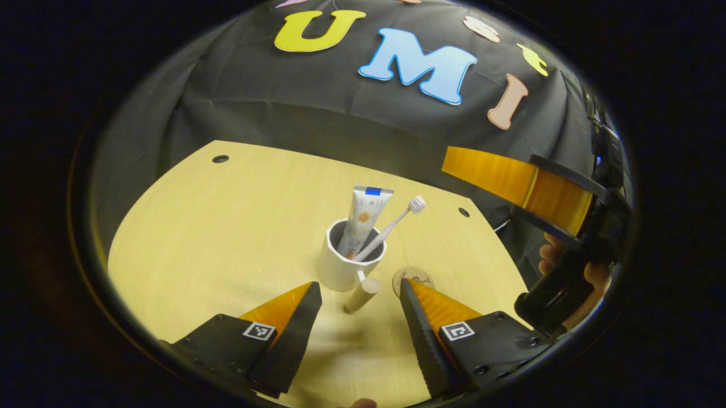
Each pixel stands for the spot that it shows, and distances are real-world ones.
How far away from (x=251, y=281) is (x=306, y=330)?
19.8 centimetres

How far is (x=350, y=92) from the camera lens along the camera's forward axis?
1.724ft

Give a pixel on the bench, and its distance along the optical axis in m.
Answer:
[227, 226], 0.287 m

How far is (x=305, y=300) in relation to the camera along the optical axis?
11.6 cm

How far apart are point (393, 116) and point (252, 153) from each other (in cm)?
52.5

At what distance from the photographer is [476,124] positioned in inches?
21.03

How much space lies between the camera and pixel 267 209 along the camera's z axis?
36.0 cm

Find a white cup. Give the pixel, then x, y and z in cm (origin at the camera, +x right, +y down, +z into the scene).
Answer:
(340,266), at (-3.0, 8.6, 22.3)

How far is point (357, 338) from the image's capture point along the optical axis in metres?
0.217

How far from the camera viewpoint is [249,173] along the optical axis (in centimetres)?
43.8

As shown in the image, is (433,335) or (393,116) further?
(393,116)

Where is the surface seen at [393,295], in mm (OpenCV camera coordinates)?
(58, 188, 306)

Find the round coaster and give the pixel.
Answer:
[414, 275]

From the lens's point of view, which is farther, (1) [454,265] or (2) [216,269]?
(1) [454,265]

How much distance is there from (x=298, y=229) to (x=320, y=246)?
0.060m

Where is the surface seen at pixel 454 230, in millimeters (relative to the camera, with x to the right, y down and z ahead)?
(312, 87, 560)

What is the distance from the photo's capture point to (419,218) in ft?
1.757

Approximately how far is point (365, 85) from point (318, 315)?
740 mm

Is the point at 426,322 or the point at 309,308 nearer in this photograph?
the point at 426,322

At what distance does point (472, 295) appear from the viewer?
0.366 m
